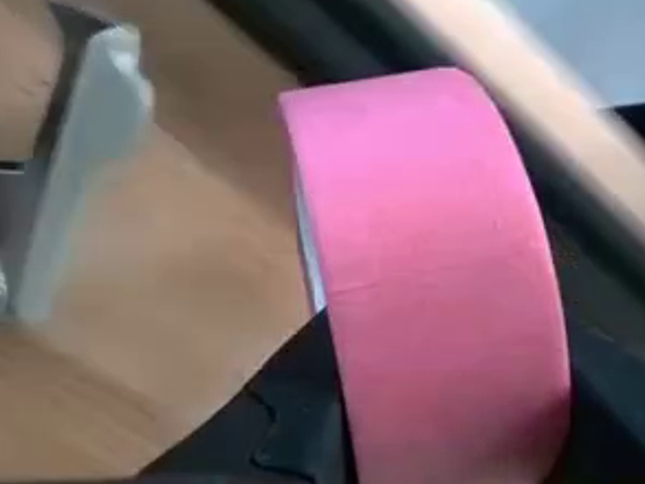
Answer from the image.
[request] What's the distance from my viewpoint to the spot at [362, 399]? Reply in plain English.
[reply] It's about 7.7 cm away.
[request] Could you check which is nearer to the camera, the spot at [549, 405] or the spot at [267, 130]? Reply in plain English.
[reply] That would be the spot at [549, 405].
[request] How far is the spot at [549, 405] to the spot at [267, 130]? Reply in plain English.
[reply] About 8.6 cm, straight-line.
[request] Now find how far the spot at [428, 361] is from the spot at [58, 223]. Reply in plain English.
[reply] 7.2 cm
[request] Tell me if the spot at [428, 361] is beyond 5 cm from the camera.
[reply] yes
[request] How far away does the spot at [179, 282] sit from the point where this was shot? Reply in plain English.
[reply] 14.4 cm.
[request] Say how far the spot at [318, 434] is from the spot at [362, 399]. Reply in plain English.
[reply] I get 1.1 cm.
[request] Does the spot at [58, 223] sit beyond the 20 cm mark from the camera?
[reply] no
